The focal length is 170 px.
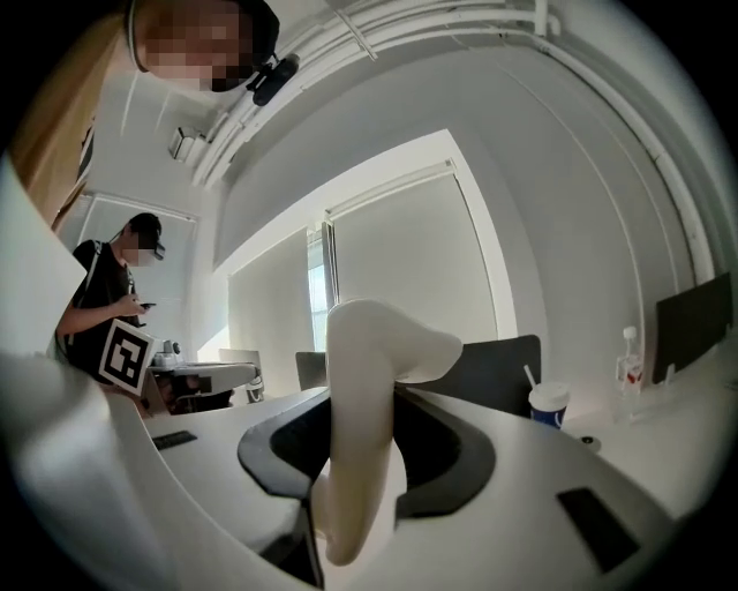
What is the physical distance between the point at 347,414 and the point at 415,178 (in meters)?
0.950

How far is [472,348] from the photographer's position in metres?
0.374

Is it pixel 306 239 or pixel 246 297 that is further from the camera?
pixel 246 297

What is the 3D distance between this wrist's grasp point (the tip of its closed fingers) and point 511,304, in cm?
50.8

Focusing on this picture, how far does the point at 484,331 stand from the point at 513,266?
29.3 cm

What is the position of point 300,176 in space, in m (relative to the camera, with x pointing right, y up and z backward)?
(-0.407, 0.720, -0.857)

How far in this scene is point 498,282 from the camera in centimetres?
50.8

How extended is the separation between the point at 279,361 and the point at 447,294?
1041 mm

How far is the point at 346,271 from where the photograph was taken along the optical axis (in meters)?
0.888

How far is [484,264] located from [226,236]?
6.461 ft

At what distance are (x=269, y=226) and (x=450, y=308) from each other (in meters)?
1.119

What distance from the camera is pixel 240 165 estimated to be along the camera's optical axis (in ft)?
5.009

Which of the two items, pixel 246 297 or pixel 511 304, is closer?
pixel 511 304

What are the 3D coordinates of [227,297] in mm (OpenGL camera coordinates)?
(-1416, 15, -1453)

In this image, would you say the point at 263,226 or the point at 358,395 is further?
the point at 263,226

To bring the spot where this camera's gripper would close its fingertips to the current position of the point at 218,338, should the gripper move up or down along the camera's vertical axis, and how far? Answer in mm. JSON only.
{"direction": "down", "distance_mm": 323}

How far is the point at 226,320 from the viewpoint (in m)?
1.416

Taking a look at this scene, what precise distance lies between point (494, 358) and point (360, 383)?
410 millimetres

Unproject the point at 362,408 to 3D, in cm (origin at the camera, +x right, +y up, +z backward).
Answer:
(-0.4, -5.5, -7.9)

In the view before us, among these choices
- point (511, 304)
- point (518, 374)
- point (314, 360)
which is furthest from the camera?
point (314, 360)

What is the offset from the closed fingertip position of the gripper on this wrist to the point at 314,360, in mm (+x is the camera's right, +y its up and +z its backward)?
(-198, -175, -498)

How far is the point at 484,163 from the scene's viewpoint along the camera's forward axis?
44.0 cm

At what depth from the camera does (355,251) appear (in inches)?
34.30

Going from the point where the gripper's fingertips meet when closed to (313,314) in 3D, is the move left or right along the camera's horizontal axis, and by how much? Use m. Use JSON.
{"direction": "left", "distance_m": 0.301}

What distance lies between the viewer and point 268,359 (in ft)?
3.485

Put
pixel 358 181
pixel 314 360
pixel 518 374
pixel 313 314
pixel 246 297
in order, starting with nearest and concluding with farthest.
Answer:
pixel 518 374
pixel 314 360
pixel 358 181
pixel 313 314
pixel 246 297

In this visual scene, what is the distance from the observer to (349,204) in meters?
0.885
